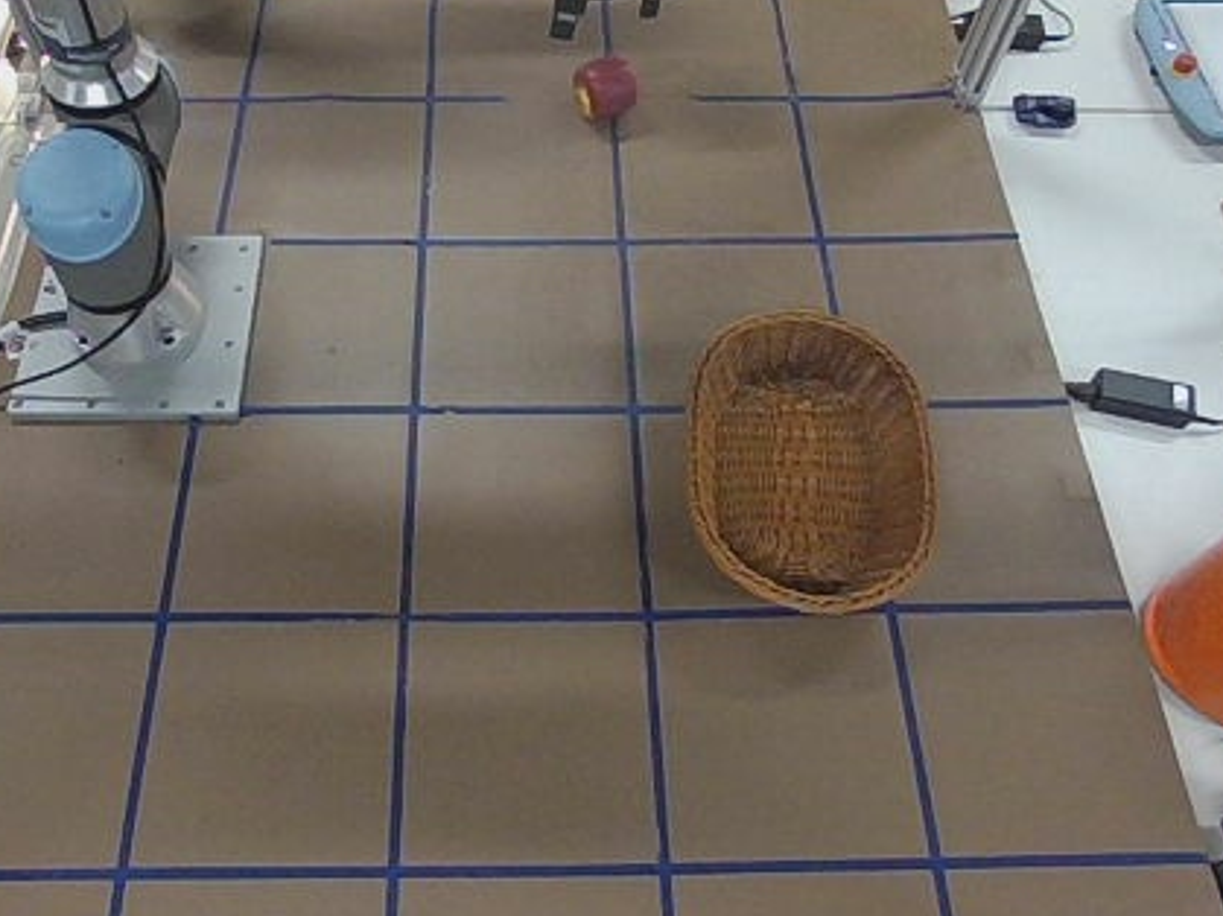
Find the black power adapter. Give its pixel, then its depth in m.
(1107, 389), 1.263 m
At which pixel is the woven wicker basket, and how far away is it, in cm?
(812, 462), 112.6 cm
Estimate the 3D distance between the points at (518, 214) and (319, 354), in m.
0.307
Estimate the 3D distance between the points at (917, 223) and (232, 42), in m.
0.940
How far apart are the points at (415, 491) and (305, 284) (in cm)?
31.4
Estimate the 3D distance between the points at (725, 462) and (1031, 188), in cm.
67.6
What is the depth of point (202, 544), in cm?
110.8
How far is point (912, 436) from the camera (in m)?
1.094
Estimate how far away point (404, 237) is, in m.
1.305
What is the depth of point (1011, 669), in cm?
103.1
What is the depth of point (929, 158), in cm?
136.4
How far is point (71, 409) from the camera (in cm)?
117.4
